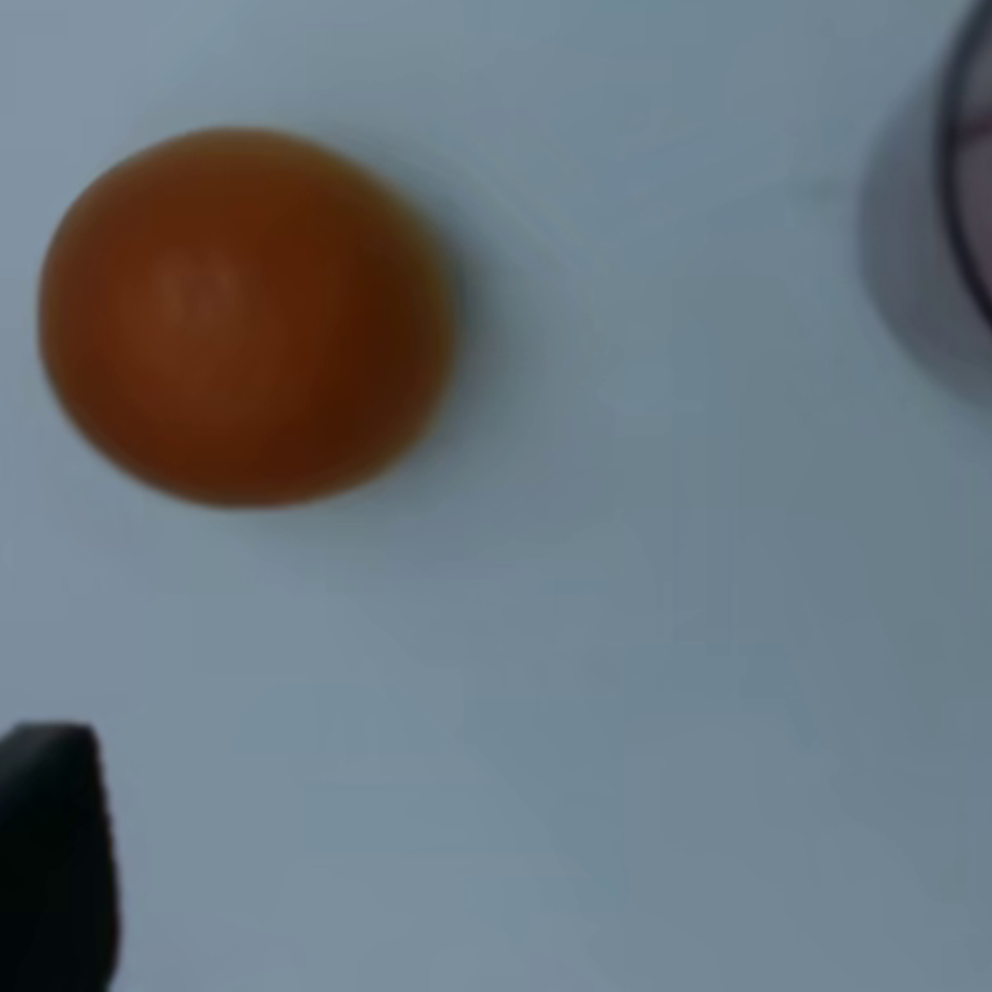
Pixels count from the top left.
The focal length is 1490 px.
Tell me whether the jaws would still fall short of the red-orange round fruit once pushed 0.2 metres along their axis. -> no
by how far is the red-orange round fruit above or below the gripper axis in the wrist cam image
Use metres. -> Jog 0.003 metres up.
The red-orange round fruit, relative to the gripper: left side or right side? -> Going by the photo, left.
